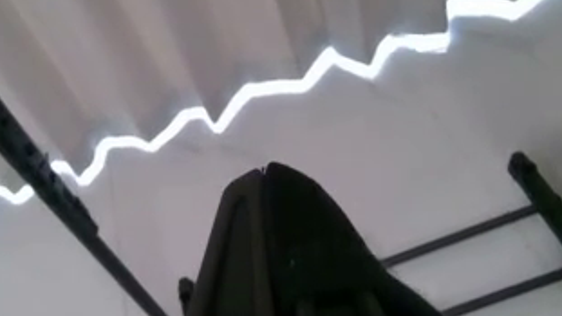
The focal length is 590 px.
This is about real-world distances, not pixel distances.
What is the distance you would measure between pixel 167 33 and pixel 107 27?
0.419 feet

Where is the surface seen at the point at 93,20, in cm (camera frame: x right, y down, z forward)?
(-39.2, -28.5, 121.1)

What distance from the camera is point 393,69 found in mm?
1479

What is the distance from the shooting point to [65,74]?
128.8 cm

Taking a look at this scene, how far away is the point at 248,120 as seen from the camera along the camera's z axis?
58.26 inches

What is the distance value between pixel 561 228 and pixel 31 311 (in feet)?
3.62

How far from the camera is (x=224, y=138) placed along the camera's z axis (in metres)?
1.46

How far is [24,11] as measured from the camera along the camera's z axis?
1157mm

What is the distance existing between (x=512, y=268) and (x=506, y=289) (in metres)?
0.05

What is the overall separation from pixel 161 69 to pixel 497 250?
0.80 meters

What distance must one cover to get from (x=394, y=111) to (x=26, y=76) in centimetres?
83.2

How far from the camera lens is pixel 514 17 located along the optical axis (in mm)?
1514

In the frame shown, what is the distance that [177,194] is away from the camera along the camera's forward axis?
4.568 ft

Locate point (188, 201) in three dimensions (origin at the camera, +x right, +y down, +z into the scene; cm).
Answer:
(-21.9, 10.3, 137.4)

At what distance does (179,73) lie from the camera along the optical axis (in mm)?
1376

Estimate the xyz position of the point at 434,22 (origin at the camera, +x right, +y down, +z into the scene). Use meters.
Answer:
(0.364, -0.324, 1.500)

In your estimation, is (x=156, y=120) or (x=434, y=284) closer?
(x=434, y=284)

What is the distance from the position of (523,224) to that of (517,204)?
48 millimetres

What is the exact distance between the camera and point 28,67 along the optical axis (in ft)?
4.07
